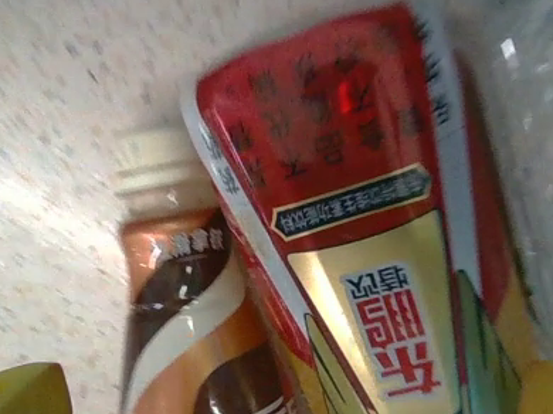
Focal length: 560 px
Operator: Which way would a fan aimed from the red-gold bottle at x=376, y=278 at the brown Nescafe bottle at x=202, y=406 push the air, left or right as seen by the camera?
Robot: left
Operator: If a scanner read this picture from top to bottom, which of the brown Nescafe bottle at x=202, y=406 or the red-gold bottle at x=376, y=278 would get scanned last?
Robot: the brown Nescafe bottle
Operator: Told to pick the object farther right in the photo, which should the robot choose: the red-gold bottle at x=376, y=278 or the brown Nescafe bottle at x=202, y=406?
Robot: the red-gold bottle
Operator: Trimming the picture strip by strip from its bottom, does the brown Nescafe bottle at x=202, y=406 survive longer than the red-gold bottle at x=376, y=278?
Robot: no
